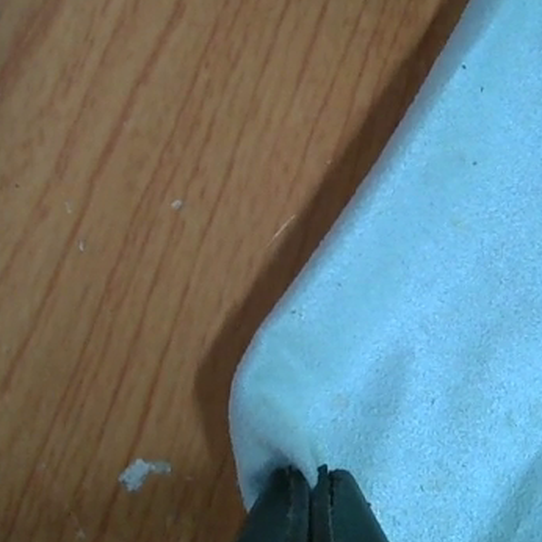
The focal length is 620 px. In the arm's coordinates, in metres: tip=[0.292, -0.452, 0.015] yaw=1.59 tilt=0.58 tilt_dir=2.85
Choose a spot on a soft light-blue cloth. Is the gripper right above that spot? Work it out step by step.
Soft light-blue cloth: pixel (467, 350)
Where the gripper would land: (308, 509)
Error right in the image ≈ 0.026 m
Error up in the image ≈ 0.024 m
Image right, in the arm's axes = (cos(yaw), sin(yaw)) = (cos(1.59), sin(1.59)) = (-0.019, 1.000)
Image up, in the arm's axes = (-sin(yaw), cos(yaw)) = (-1.000, -0.019)
Move = error right · image right + error up · image up = 0.026 · (-0.019, 1.000) + 0.024 · (-1.000, -0.019) = (-0.024, 0.026) m
Goal = tip + move = (0.292, -0.452) + (-0.024, 0.026) = (0.268, -0.426) m
Length of the move = √((-0.024)² + 0.026²) = 0.035 m
Lined up (within 0.02 m)? 0.035 ≥ 0.02, so no
